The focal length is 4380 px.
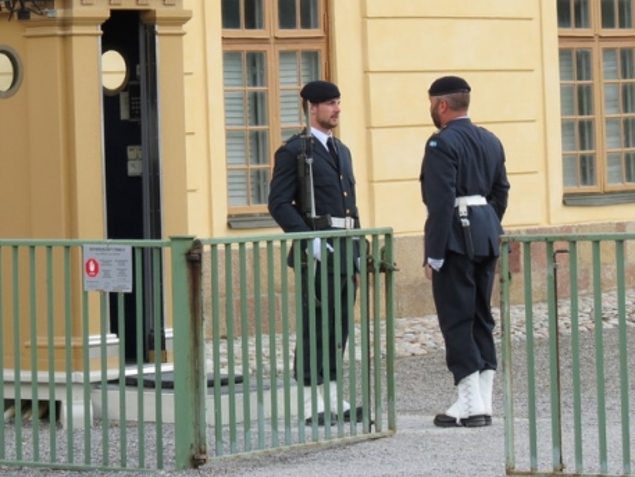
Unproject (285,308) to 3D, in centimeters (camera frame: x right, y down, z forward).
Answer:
(-13, 28, 1774)

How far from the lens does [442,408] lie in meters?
22.8

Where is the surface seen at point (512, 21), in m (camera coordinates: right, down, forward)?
(1.51, -1.69, 34.11)

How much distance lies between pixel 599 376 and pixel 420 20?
1715 centimetres

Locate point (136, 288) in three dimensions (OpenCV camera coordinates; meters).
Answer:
(-0.72, 0.20, 17.40)

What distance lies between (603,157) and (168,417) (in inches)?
736

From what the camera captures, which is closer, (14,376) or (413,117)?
(14,376)

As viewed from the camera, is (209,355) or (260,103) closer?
(209,355)

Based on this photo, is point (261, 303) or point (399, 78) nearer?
point (261, 303)

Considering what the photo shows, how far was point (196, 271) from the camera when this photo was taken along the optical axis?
56.2ft

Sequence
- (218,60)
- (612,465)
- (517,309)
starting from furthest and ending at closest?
1. (218,60)
2. (517,309)
3. (612,465)

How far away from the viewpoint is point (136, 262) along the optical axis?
56.9ft

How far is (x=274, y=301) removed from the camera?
17.4 meters

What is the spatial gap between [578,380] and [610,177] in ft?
66.9

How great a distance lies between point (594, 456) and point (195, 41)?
1415 cm

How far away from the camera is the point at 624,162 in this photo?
3648 centimetres

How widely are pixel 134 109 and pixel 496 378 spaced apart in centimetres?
347

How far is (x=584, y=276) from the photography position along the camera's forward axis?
1644 cm

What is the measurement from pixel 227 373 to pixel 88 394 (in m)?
0.56

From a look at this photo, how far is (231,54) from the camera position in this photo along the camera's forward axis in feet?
102

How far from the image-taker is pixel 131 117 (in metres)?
21.8

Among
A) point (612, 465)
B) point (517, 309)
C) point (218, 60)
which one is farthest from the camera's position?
point (218, 60)

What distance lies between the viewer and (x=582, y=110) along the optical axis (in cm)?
3594
